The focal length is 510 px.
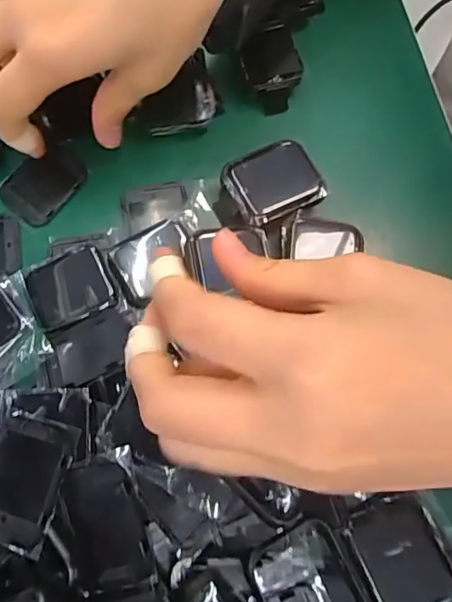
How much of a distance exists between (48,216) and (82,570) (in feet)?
0.50

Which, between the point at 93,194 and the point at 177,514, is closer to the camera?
the point at 177,514

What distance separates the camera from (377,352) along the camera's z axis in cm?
14.6

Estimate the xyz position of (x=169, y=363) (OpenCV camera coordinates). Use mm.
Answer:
(-20, 19, 169)

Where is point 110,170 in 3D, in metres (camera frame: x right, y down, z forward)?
(-0.061, -0.069, 0.254)

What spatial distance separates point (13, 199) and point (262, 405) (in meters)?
0.17

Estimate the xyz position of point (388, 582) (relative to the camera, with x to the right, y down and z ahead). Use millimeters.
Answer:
(56, 101, 216)

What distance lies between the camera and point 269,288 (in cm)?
18.3

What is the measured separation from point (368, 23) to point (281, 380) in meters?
0.25

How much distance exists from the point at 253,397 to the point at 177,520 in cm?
7.6

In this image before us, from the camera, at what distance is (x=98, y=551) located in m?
0.19

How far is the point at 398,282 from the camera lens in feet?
0.56

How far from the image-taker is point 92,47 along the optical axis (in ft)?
0.58

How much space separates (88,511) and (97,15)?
184 millimetres

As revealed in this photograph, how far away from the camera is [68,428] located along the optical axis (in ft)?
0.65

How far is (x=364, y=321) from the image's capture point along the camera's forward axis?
0.494 ft

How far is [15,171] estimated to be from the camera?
9.62 inches

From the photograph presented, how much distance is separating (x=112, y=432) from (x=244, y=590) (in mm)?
72

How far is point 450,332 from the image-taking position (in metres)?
0.16
